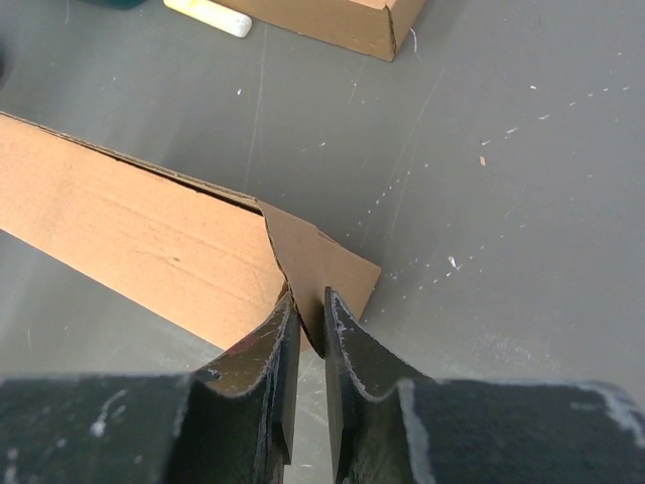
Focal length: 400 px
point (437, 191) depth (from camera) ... 33.9 centimeters
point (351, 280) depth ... 28.2 centimeters
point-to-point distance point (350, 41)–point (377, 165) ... 12.4 centimeters
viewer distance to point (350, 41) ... 37.2 centimeters
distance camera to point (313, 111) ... 38.3 centimeters
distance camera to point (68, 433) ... 3.0 centimeters
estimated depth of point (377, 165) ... 35.7 centimeters
